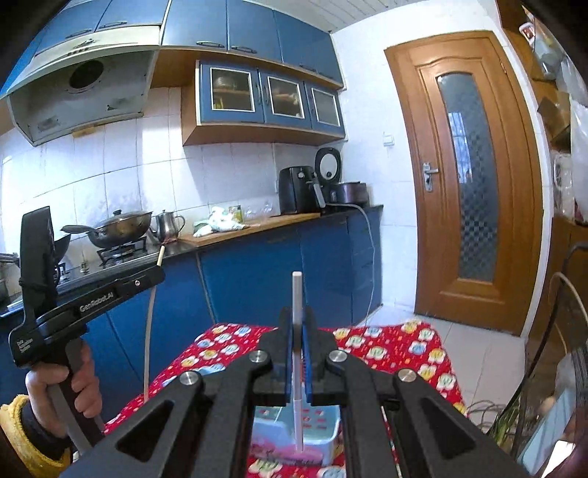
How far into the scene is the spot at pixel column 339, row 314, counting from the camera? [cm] 132.6 centimetres
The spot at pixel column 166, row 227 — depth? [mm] 1001 millimetres
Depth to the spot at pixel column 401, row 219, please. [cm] 139.3 centimetres
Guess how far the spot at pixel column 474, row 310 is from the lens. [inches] 42.2 inches
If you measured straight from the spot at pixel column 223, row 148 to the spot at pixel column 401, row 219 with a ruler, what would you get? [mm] 1250 millimetres
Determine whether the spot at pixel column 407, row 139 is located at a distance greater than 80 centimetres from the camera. yes
